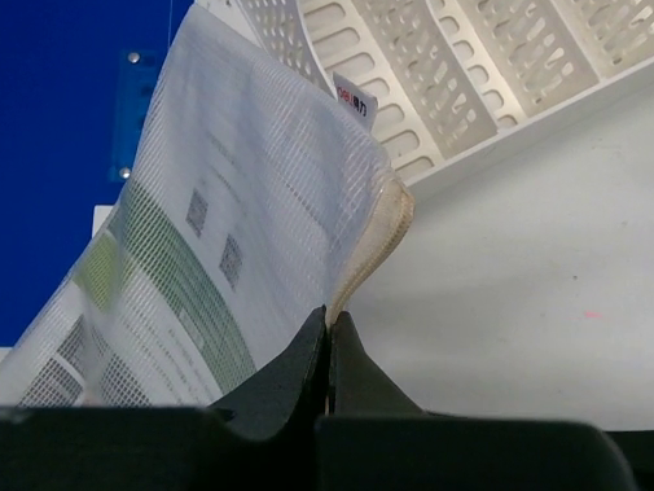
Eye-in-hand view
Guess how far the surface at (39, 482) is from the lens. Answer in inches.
I'd say 1.2 inches.
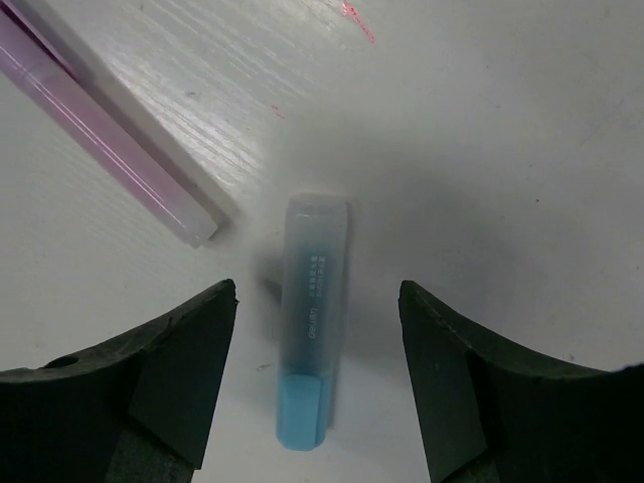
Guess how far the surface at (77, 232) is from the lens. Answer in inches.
I'd say 6.5 inches.
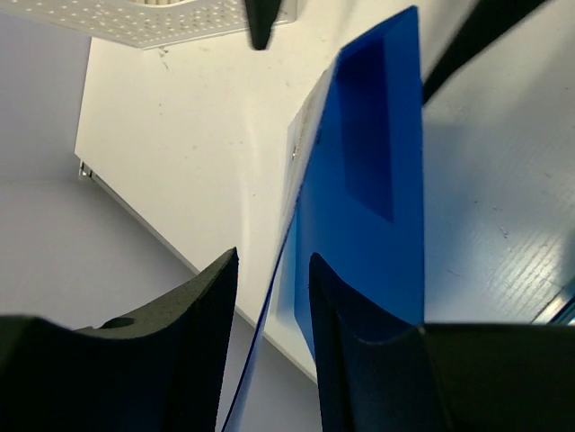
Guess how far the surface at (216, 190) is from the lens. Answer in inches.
I'd say 18.0 inches.
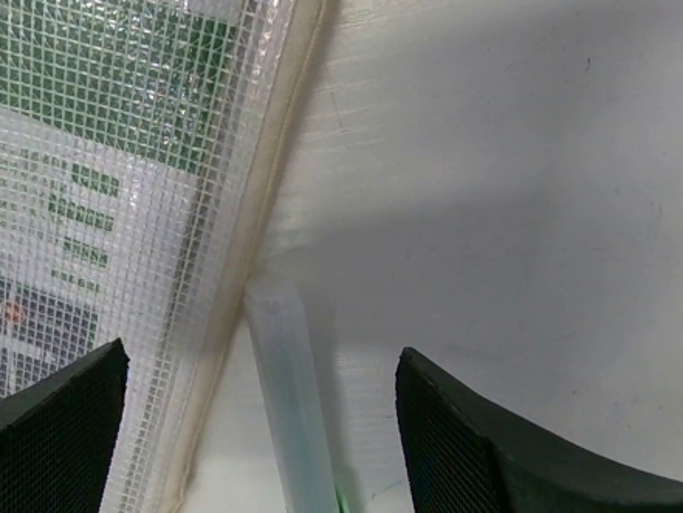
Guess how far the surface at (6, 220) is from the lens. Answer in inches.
I'd say 6.5 inches.
